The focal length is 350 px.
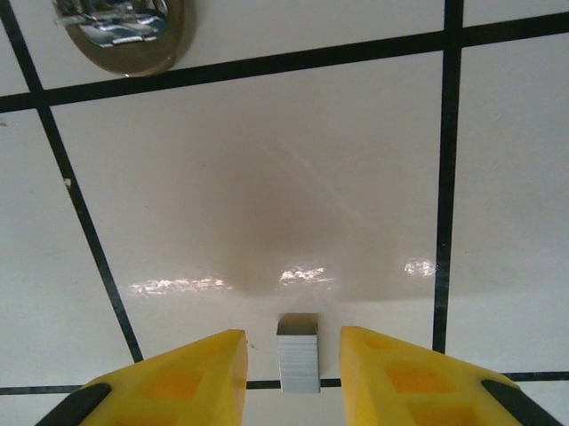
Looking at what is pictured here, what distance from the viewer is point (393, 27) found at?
0.248 ft

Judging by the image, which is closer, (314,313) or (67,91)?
(67,91)

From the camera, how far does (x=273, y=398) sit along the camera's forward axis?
0.12 metres

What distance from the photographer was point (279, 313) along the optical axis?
109 millimetres

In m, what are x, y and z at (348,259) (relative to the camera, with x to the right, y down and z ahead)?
(0.018, 0.012, 0.099)

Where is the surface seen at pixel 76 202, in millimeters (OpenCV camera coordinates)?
(-59, -4, 99)

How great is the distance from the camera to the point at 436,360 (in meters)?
0.07

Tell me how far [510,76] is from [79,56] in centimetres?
10.0

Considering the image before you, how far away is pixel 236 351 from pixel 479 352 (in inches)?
3.10

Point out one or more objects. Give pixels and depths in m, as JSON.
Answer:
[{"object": "bench", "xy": [268, 177], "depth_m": 0.092}]

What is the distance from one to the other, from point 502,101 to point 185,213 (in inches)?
3.29

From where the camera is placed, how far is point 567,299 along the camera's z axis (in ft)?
0.32

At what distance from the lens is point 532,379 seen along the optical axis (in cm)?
11.1

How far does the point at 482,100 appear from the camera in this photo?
0.08 m

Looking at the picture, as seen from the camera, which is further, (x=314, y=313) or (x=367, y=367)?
(x=314, y=313)

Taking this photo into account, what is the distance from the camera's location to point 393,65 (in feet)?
0.26

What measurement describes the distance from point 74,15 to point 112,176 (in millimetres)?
40

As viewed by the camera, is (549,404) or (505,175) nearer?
(505,175)
